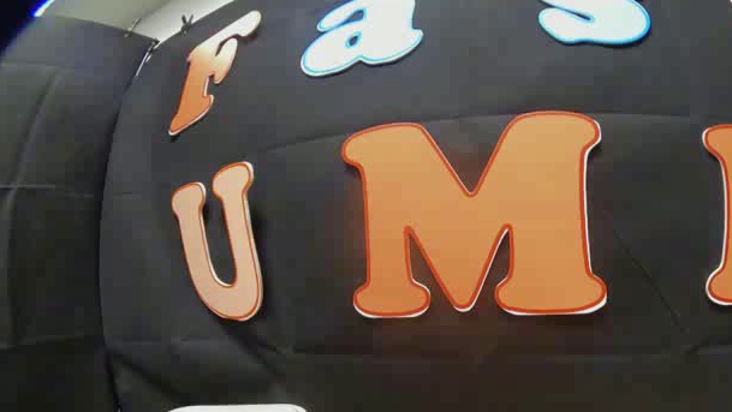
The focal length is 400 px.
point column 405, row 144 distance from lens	58.1 cm
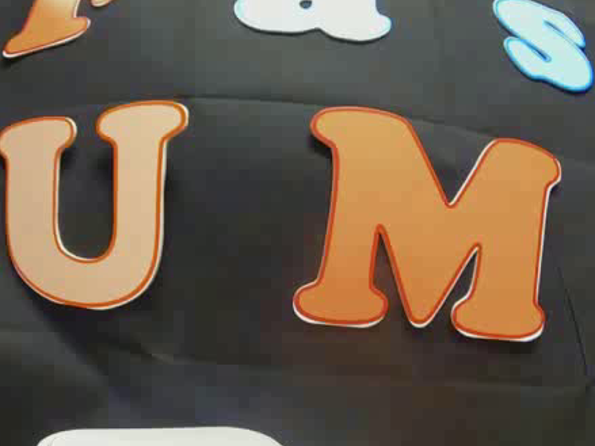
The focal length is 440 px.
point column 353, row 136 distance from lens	57.8 cm
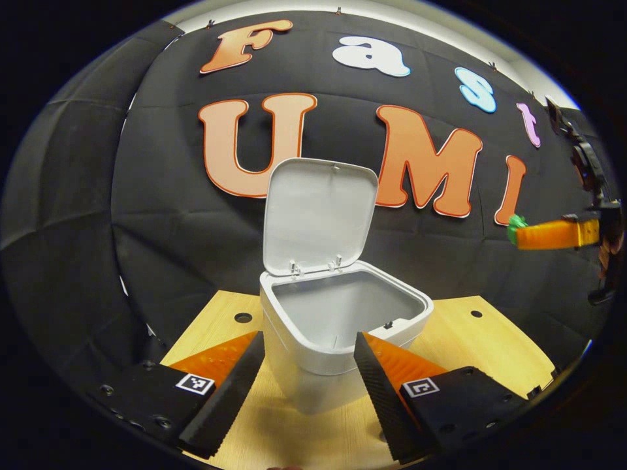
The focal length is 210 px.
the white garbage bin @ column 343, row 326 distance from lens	46.3 cm
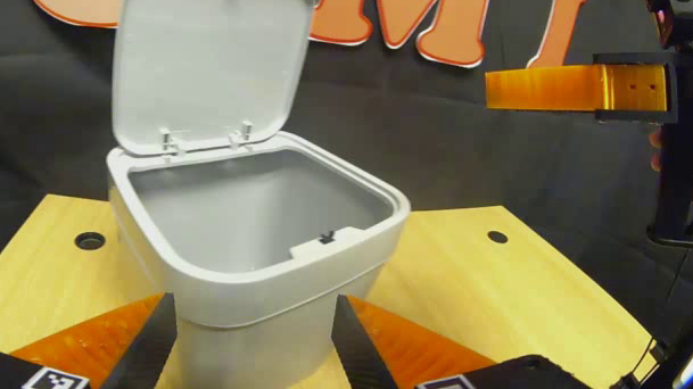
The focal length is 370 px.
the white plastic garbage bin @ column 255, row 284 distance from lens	20.4 cm
